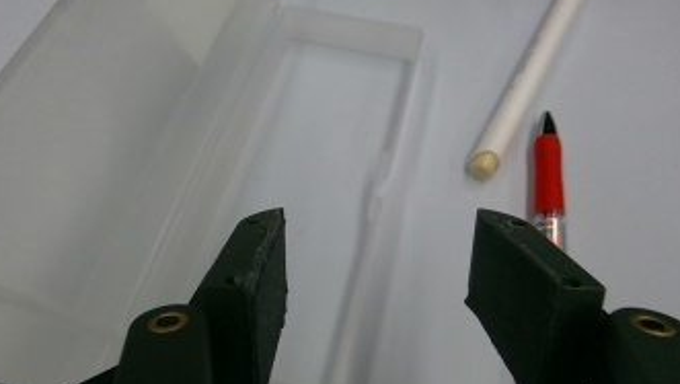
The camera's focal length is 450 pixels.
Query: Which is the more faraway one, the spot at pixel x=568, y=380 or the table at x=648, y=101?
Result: The table at x=648, y=101.
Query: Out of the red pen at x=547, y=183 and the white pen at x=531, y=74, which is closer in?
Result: The red pen.
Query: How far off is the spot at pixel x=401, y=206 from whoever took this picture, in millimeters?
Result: About 192 millimeters.
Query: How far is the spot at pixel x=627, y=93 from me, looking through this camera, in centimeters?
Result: About 22.1 centimeters.
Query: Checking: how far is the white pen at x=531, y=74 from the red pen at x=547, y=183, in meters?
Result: About 0.061 meters.
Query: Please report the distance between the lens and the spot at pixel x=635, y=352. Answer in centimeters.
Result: About 5.9 centimeters.
